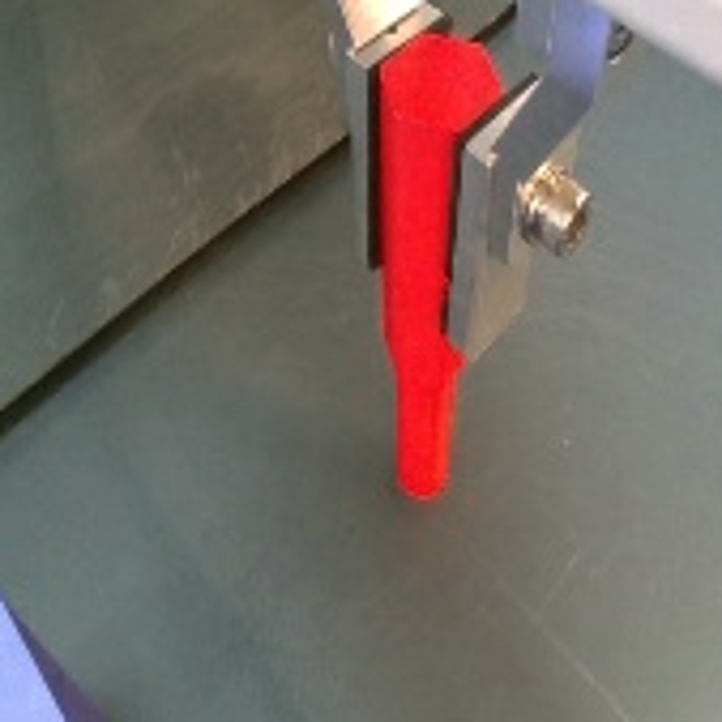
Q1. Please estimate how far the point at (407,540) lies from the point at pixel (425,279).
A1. Straight line: 6.6 centimetres.

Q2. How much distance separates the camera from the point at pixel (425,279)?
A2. About 14.6 centimetres from the camera.

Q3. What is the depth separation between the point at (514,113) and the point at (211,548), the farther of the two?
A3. Approximately 6.6 centimetres.

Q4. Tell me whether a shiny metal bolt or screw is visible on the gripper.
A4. Yes, there is a shiny metal bolt on the right-hand finger.

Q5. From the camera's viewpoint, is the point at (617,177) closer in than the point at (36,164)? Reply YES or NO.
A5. NO.

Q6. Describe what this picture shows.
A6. A gripper with two metal fingers holds a red peg-like piece, narrower at its lower end, above a dark grey-green surface.

